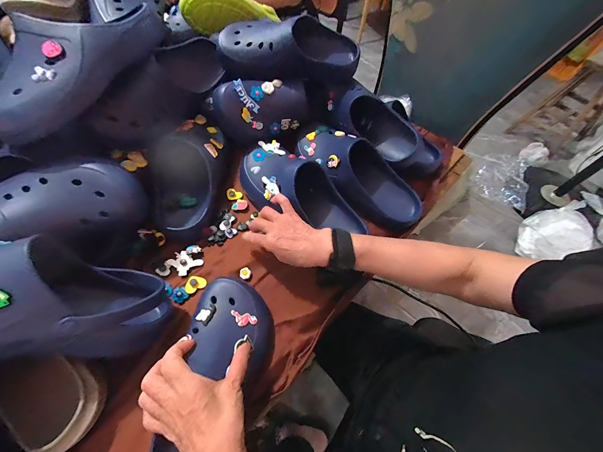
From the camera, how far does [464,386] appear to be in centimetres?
38.5

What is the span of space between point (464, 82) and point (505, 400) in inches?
26.67

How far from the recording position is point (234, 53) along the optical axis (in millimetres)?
489

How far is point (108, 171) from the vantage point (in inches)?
14.73

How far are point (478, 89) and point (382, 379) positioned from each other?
2.329 feet

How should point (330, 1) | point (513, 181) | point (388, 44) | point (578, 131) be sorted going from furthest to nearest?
point (578, 131) → point (513, 181) → point (330, 1) → point (388, 44)

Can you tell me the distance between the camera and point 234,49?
0.48 m

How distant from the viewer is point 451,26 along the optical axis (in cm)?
58.9

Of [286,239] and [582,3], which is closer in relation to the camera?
[286,239]

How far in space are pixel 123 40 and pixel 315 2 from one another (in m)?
1.05

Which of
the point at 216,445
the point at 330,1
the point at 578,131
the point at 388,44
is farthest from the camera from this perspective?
the point at 578,131

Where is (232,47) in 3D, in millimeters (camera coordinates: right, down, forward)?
(-130, -335, 484)

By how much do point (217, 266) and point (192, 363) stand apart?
0.17 metres

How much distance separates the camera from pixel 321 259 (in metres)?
0.37

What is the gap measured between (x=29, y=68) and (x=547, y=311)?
64.2 cm

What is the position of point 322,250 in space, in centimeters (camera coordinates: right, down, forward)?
(3.0, 3.5, 36.9)

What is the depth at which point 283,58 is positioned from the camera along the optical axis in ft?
1.61

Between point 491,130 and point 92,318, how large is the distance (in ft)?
6.31

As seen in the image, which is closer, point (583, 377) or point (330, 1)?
point (583, 377)

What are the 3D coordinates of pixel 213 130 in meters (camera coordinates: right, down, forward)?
(-0.189, -0.205, 0.556)

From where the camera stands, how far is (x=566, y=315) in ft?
0.74

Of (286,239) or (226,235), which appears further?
(226,235)

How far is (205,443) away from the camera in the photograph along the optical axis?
0.820 feet
